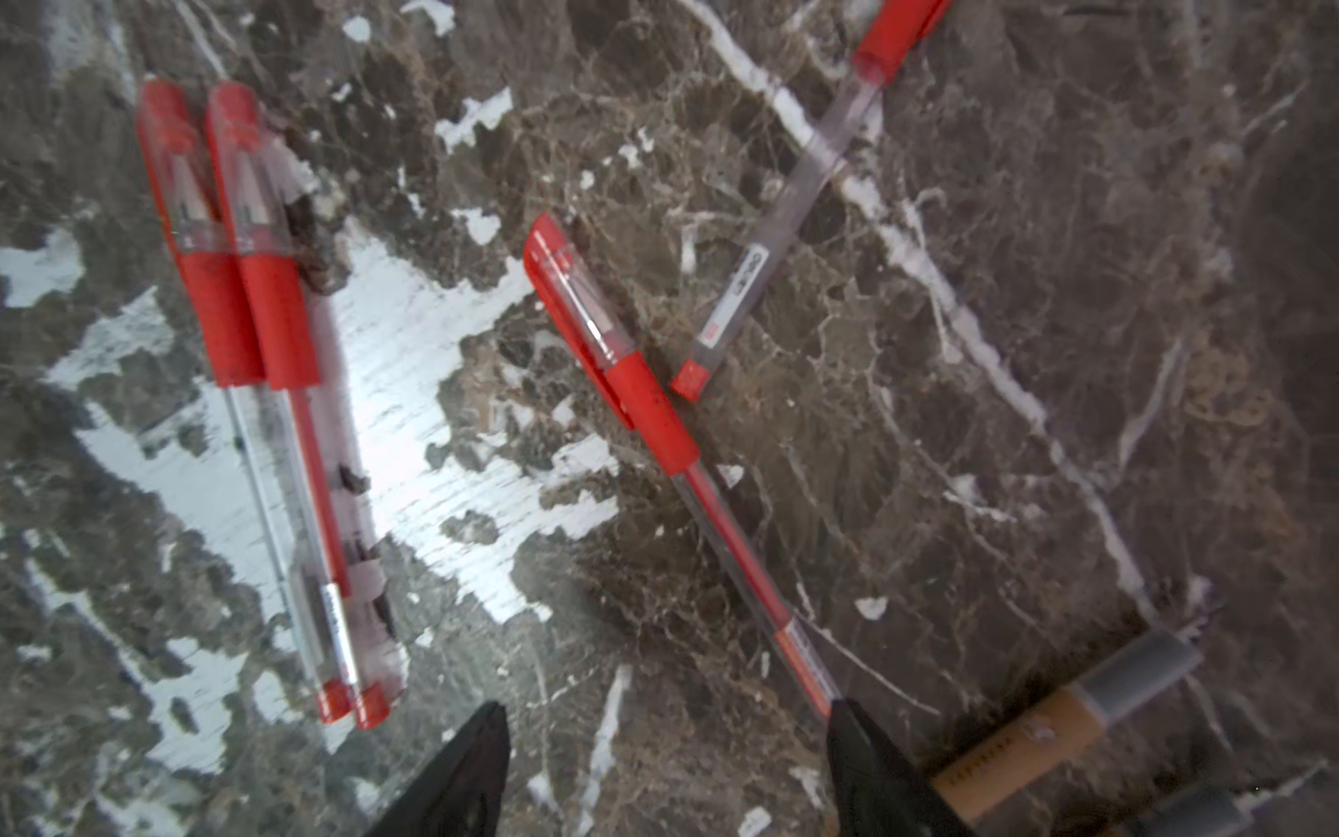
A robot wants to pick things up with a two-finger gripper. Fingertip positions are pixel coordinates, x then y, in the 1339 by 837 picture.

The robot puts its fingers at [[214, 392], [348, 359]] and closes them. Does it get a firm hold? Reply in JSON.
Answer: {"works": true}

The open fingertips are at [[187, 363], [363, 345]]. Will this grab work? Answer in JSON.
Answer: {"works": true}

